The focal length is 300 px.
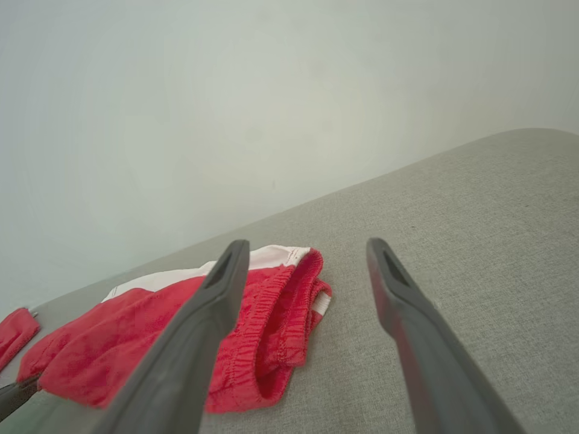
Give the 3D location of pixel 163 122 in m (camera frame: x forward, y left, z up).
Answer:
(0.560, 0.230, 0.173)

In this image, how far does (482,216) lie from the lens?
0.26 m

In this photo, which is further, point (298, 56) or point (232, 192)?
point (232, 192)

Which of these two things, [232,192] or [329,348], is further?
[232,192]

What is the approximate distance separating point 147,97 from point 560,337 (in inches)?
24.78

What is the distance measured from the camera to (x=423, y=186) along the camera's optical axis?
341 millimetres

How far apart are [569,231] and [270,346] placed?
238mm

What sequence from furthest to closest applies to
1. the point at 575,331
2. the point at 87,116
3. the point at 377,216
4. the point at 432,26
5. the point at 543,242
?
the point at 87,116, the point at 432,26, the point at 377,216, the point at 543,242, the point at 575,331

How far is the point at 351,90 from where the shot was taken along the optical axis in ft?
1.67

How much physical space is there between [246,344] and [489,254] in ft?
0.63

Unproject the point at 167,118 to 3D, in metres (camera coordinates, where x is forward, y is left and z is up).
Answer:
(0.556, 0.220, 0.180)

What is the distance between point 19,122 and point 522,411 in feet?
2.67

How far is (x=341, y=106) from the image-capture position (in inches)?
20.58

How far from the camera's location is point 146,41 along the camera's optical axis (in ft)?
1.65

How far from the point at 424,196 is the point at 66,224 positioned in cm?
72.6

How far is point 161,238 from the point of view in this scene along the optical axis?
675 millimetres

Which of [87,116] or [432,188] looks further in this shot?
[87,116]

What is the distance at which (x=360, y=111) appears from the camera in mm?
523

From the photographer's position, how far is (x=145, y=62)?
20.38 inches

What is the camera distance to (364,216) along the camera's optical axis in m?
0.34

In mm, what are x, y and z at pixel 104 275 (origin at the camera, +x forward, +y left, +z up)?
(730, 433, -138)

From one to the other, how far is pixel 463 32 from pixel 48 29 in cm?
68.6

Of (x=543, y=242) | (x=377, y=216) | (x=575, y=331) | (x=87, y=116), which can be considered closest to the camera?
(x=575, y=331)
